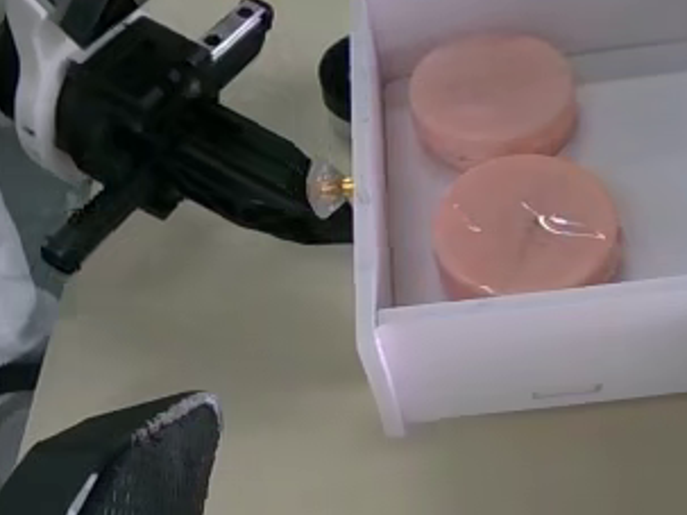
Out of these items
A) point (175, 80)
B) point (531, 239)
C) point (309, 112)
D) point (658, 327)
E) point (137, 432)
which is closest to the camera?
point (137, 432)

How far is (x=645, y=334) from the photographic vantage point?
0.214 m

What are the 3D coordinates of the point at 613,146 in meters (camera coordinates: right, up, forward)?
(0.089, 0.037, 0.290)

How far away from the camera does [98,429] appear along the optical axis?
0.262 ft

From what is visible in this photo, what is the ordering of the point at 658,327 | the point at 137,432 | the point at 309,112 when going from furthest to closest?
1. the point at 309,112
2. the point at 658,327
3. the point at 137,432

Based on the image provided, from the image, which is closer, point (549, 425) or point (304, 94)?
point (549, 425)

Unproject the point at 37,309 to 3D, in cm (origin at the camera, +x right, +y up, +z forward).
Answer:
(-35.9, -6.3, 109.0)

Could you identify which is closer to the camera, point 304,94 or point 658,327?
point 658,327

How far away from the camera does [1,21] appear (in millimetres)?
318

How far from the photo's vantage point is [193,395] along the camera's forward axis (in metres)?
0.098

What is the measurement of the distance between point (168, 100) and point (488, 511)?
169mm

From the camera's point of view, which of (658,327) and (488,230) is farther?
(488,230)

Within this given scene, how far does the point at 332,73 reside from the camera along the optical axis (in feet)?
1.300

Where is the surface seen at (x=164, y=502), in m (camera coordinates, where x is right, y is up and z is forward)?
(-0.017, -0.023, 0.082)

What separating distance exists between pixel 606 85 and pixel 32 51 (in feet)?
0.615

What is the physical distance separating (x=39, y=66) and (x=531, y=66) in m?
0.156

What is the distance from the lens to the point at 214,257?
0.378m

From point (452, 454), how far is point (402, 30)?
14.6 centimetres

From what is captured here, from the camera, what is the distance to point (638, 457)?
29.1 cm

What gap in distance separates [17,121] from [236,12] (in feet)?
0.272

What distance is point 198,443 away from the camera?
92 mm

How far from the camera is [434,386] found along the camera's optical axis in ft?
0.747

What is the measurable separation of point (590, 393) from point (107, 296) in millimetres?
215
